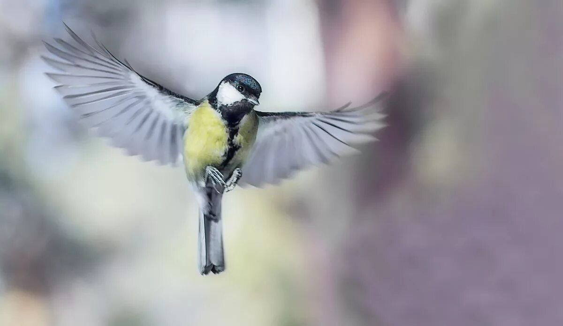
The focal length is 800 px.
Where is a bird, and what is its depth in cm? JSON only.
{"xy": [201, 128], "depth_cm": 50.5}
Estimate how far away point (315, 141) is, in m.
0.517
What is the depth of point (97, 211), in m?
0.528
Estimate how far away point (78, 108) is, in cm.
51.6
